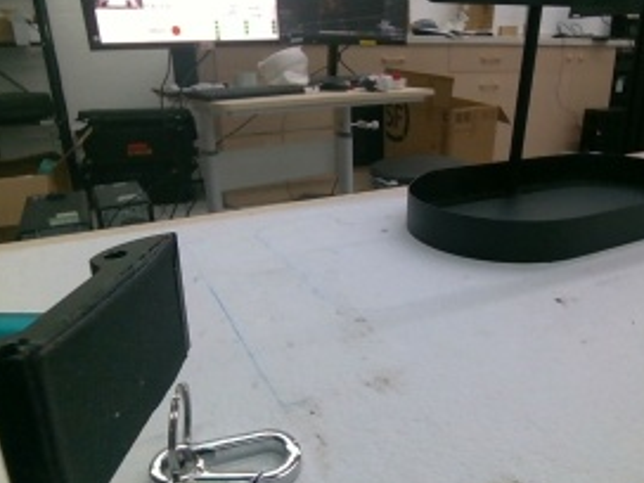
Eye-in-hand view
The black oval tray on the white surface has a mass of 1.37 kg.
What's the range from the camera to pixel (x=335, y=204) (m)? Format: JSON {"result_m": 0.47}
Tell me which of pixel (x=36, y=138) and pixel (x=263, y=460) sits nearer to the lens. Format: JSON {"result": "pixel (x=263, y=460)"}
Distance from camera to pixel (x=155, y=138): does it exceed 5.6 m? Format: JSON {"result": false}
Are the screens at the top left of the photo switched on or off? The screen on the left is switched on and lit up.
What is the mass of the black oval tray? The black oval tray has a mass of 1.37 kg.
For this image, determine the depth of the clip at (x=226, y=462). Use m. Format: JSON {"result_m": 0.18}
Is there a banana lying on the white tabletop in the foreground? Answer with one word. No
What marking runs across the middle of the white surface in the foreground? A thin blue line is drawn on the white surface.
